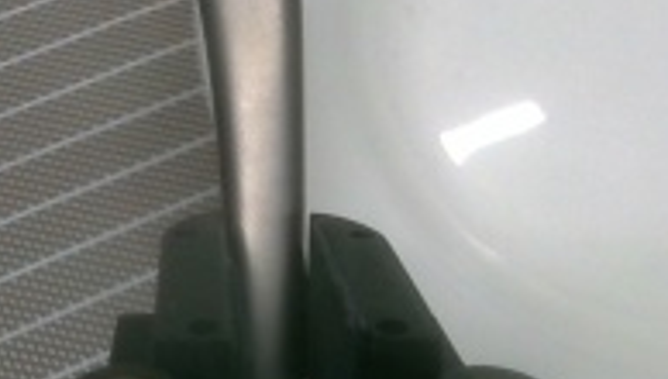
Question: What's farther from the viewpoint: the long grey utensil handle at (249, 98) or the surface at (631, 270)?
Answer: surface at (631, 270)

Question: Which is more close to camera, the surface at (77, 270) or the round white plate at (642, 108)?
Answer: surface at (77, 270)

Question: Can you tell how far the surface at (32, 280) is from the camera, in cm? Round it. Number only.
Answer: 16

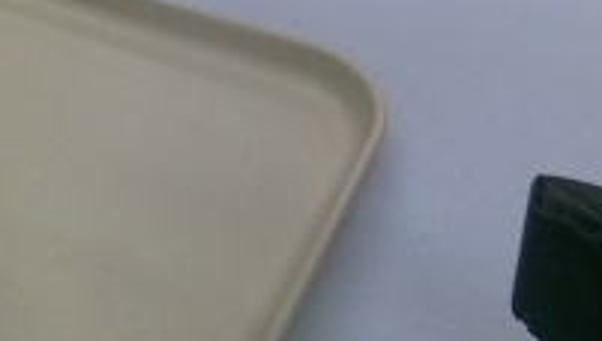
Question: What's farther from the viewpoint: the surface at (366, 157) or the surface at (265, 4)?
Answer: surface at (265, 4)

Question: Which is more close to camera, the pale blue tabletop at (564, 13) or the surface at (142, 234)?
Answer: surface at (142, 234)

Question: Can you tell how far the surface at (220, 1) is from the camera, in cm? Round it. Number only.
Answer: 25

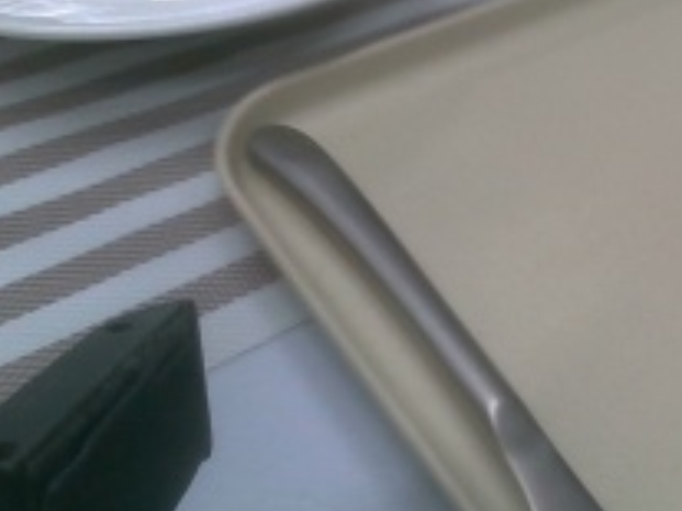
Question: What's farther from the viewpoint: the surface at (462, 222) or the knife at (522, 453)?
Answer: surface at (462, 222)

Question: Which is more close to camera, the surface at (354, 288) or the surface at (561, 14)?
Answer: surface at (354, 288)

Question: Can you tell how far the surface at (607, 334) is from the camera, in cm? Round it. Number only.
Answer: 17

